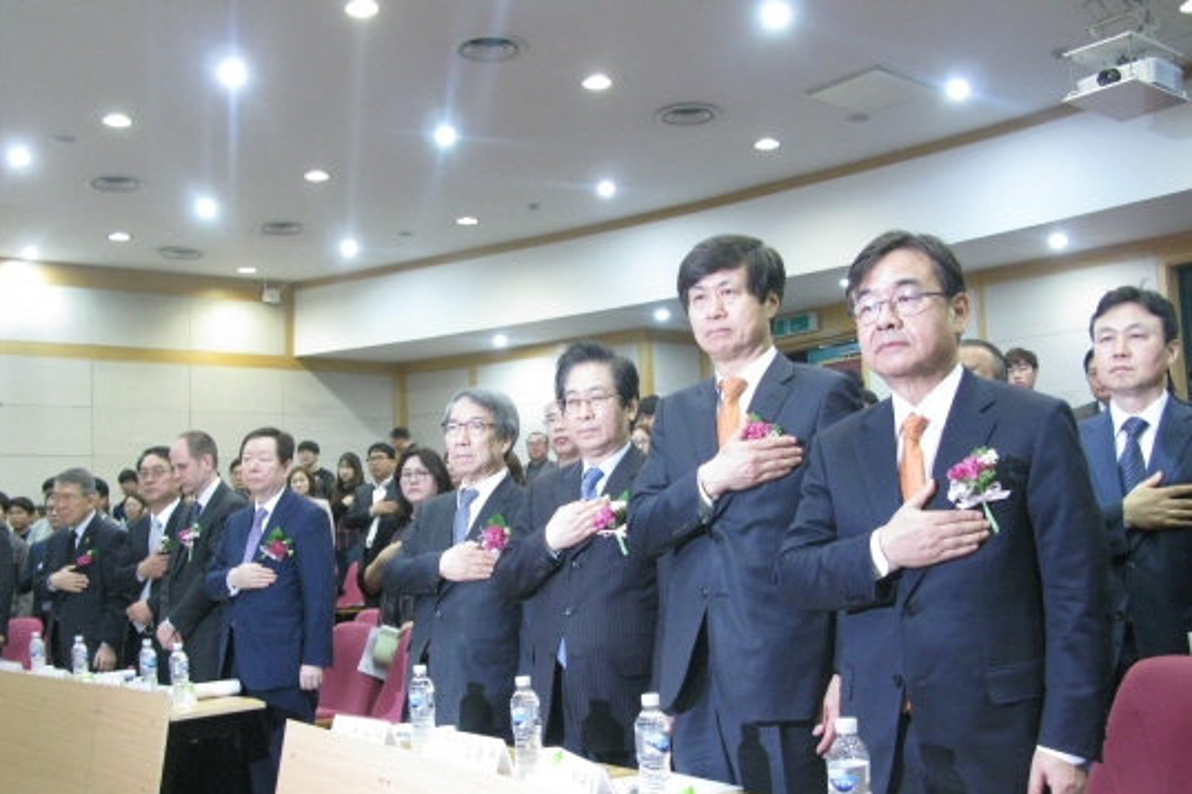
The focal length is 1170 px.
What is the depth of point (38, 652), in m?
4.895
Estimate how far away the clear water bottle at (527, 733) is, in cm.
221.1
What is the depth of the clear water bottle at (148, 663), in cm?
415.6
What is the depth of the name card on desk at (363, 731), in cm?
252.8
